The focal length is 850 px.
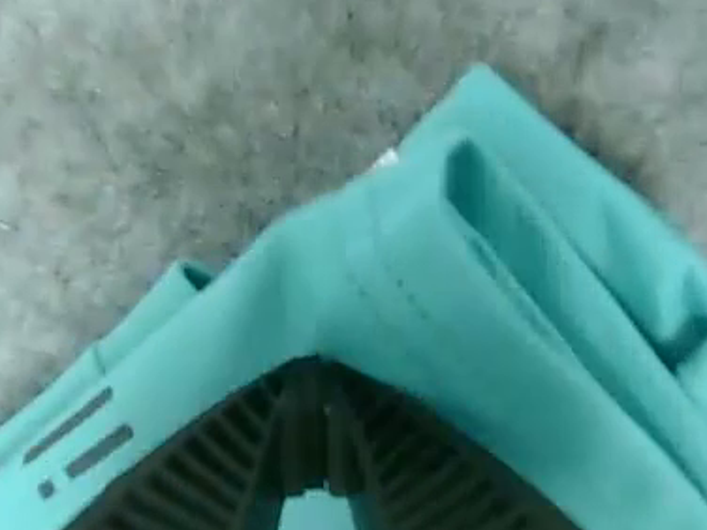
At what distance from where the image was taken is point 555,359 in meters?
0.116

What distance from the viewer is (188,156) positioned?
0.498 feet

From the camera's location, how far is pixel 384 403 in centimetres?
11.9

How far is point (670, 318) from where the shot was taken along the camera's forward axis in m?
0.116

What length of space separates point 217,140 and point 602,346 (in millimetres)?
76

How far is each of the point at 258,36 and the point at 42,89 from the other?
4.1cm

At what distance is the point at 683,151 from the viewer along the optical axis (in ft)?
0.455

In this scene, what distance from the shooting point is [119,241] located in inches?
6.06

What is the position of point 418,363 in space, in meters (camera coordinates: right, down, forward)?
(0.009, 0.014, 0.122)

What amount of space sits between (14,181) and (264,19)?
5.5 cm

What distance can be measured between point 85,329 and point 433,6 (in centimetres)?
8.4

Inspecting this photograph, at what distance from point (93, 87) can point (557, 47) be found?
83mm

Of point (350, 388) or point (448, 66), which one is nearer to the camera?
point (350, 388)

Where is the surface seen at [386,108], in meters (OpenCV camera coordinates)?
(0.006, -0.027, 0.146)

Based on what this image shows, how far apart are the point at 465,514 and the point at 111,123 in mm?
97

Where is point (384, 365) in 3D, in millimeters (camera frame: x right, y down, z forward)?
(5, 15, 124)

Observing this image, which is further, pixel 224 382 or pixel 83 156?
pixel 83 156

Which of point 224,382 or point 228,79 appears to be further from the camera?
point 228,79

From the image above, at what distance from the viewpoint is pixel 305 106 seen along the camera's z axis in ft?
0.488

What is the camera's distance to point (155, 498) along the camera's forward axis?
10.0cm

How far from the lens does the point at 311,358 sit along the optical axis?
0.128 meters
